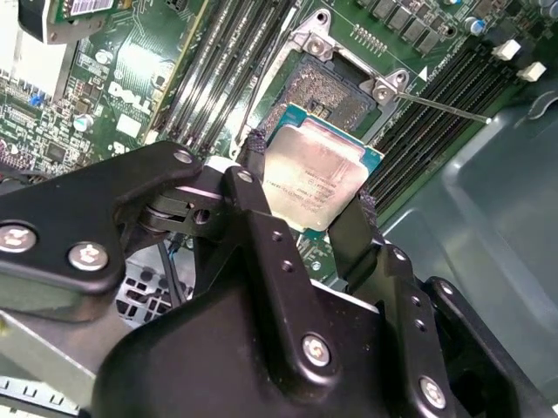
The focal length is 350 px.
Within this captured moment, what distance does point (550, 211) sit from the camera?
0.154 metres

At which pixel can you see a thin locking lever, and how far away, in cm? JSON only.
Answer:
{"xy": [444, 106], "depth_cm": 20.2}

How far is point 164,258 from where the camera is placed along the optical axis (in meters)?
0.245

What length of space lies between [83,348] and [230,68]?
0.561 feet

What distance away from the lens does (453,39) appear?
0.184m

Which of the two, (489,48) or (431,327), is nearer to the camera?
(431,327)

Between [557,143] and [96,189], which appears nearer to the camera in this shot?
[96,189]

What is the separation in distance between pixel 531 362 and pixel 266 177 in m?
0.125

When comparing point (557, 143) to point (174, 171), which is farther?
point (557, 143)

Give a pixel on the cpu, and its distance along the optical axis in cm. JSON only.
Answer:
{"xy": [319, 179], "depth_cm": 14.3}

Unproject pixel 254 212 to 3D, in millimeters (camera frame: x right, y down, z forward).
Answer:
(-6, 1, 91)

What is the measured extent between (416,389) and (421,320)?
0.078 feet

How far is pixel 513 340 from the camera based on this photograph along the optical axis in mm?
140

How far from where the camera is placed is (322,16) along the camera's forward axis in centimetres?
18.1

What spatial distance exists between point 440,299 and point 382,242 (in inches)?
1.12

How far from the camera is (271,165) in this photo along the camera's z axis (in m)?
0.140

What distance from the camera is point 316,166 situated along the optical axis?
5.51 inches

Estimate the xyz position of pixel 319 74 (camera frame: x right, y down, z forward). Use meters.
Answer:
(0.024, -0.075, 0.194)

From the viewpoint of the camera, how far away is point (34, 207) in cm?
6.4
